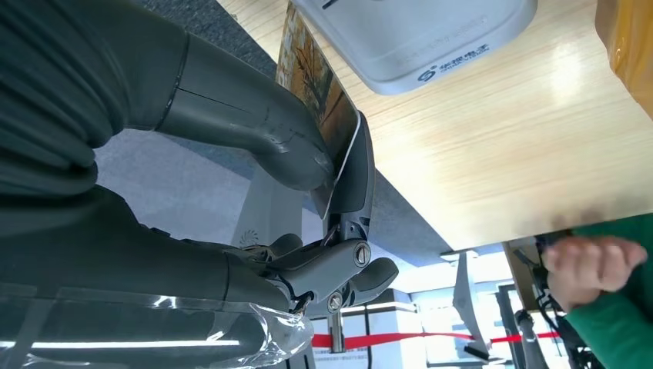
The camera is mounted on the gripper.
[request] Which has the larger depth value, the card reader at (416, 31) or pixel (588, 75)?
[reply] pixel (588, 75)
